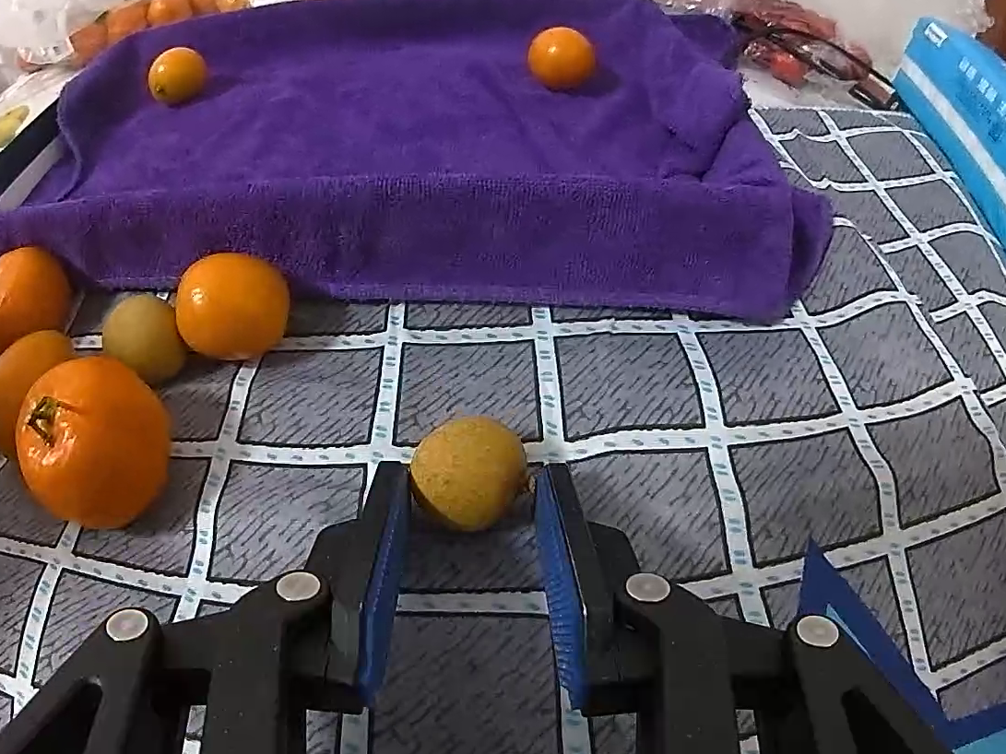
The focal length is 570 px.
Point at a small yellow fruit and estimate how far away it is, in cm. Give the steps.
Location: (469, 471)
Opposite edges: (431, 517), (506, 426)
Span in pixels = √((506 − 431)² + (517 − 426)²) = 118 px
Actual span ≈ 2.5 cm
Distance = focal length × actual span ÷ span in pixels = 570 × 2.5 ÷ 118 = 12.1 cm
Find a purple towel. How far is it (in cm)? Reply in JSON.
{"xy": [406, 149], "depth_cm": 22.0}
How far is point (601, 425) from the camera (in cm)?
13.8
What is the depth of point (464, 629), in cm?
10.4
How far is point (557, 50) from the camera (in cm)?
23.6
